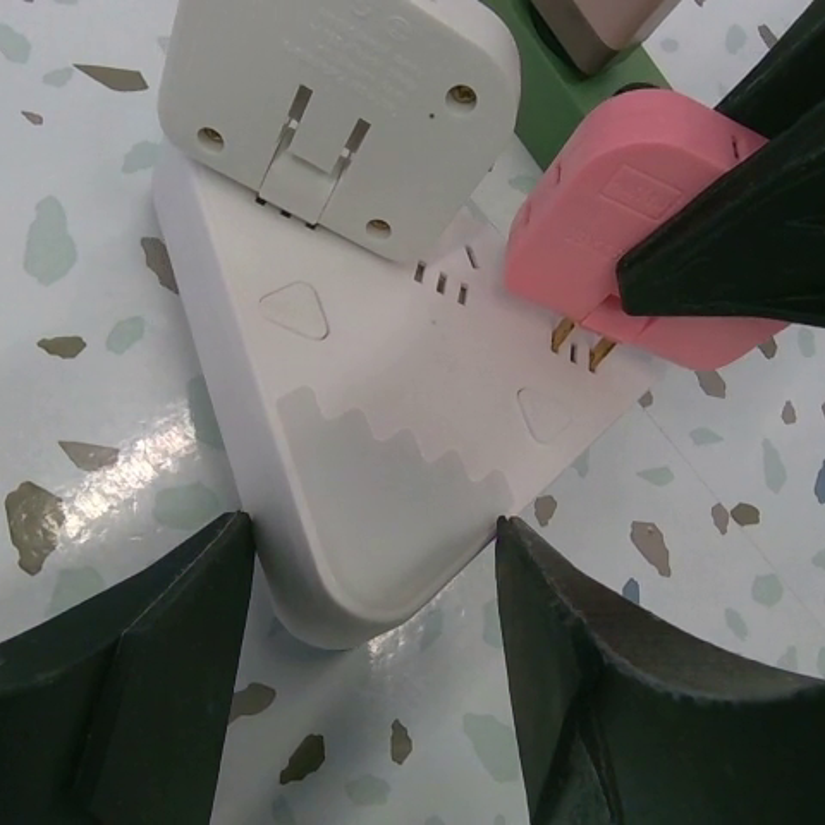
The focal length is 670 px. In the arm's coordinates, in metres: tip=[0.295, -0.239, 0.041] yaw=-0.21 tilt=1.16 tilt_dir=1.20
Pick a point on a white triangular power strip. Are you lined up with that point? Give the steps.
White triangular power strip: at (365, 413)
Spot straight below the gripper: (372, 528)
Error right in the image ≈ -0.005 m
Error up in the image ≈ 0.023 m
Image right, in the arm's axes = (cos(yaw), sin(yaw)) = (cos(-0.21), sin(-0.21)) = (0.978, -0.208)
Image up, in the arm's axes = (-sin(yaw), cos(yaw)) = (0.208, 0.978)
Move = error right · image right + error up · image up = -0.005 · (0.978, -0.208) + 0.023 · (0.208, 0.978) = (0.000, 0.024) m
Target = tip + move = (0.295, -0.239) + (0.000, 0.024) = (0.295, -0.215) m
Distance to move = √(0.000² + 0.024²) = 0.024 m
Lined up (within 0.02 m)? 0.024 ≥ 0.02, so no
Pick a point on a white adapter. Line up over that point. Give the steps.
White adapter: at (339, 95)
Spot straight below the gripper: (372, 528)
Error right in the image ≈ -0.021 m
Error up in the image ≈ 0.076 m
Image right, in the arm's axes = (cos(yaw), sin(yaw)) = (cos(-0.21), sin(-0.21)) = (0.978, -0.208)
Image up, in the arm's axes = (-sin(yaw), cos(yaw)) = (0.208, 0.978)
Move = error right · image right + error up · image up = -0.021 · (0.978, -0.208) + 0.076 · (0.208, 0.978) = (-0.005, 0.079) m
Target = tip + move = (0.295, -0.239) + (-0.005, 0.079) = (0.290, -0.160) m
Distance to move = √((-0.005)² + 0.079²) = 0.079 m
Already lined up (within 0.02 m)? 0.079 ≥ 0.02, so no
